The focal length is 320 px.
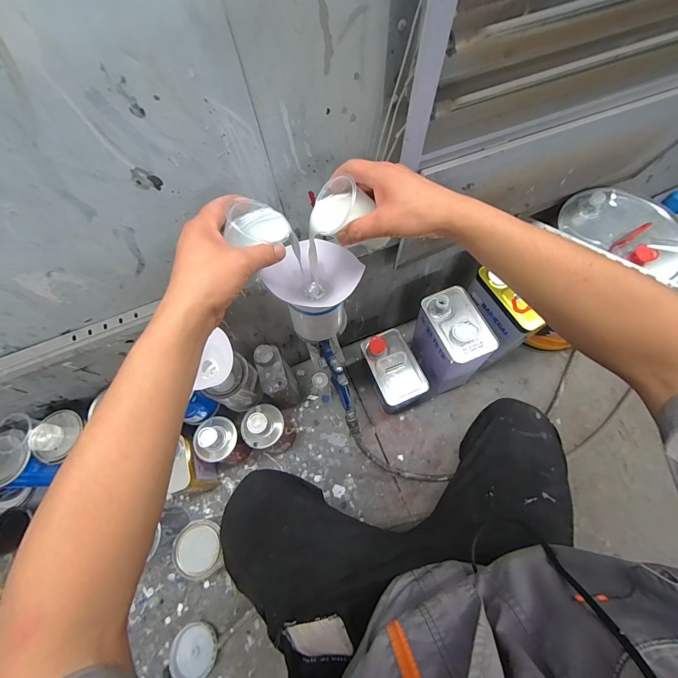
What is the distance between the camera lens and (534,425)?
615 millimetres

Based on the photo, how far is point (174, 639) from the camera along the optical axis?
0.72 meters

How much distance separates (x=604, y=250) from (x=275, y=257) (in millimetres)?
713

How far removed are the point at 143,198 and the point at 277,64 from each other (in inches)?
8.19

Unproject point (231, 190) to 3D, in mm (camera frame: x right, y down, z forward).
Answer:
(-138, -191, 412)

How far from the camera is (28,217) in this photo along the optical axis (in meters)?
0.35

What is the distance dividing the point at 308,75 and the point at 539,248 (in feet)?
0.96

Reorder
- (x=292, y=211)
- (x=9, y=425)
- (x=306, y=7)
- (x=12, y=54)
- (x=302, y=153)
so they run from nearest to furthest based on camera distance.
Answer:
(x=12, y=54) → (x=306, y=7) → (x=302, y=153) → (x=292, y=211) → (x=9, y=425)

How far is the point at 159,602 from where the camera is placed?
0.75 metres

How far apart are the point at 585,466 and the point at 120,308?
107.0cm

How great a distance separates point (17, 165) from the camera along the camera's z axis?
12.06 inches

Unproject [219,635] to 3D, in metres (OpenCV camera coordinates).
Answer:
(-0.263, 0.650, 0.701)

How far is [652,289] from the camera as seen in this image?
0.846 feet

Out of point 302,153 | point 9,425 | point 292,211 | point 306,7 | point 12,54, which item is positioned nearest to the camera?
point 12,54

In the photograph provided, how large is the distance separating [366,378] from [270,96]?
733 millimetres

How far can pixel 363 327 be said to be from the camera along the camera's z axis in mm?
916

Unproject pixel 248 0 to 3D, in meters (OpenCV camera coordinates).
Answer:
(-0.077, -0.289, 0.273)

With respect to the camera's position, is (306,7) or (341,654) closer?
(306,7)

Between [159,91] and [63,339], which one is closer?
[159,91]

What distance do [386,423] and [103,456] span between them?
733 mm

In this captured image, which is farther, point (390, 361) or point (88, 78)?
point (390, 361)

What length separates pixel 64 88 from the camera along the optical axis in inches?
10.79

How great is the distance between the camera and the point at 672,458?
0.24 metres
